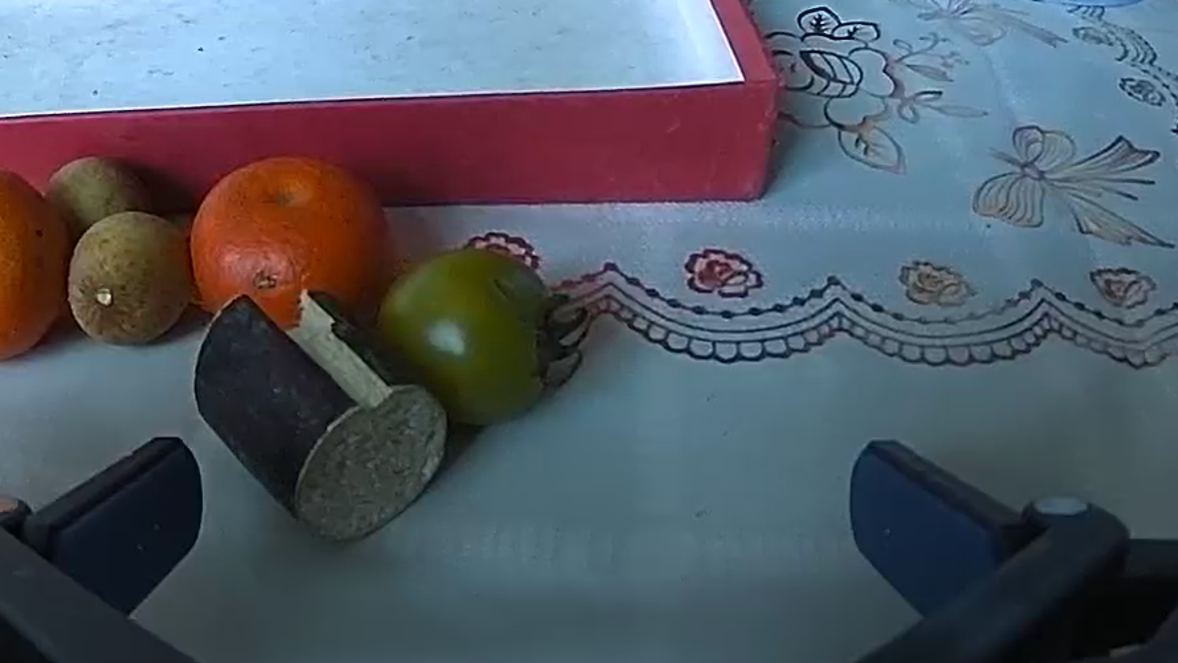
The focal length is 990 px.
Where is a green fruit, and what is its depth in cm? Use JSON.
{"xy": [461, 320], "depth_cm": 17.6}
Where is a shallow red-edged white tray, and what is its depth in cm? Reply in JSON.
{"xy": [447, 33], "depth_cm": 33.2}
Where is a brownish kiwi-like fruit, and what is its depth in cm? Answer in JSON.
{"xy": [130, 272], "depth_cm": 19.4}
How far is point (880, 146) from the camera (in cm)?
27.5
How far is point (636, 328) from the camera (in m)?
0.212
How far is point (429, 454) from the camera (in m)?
0.169
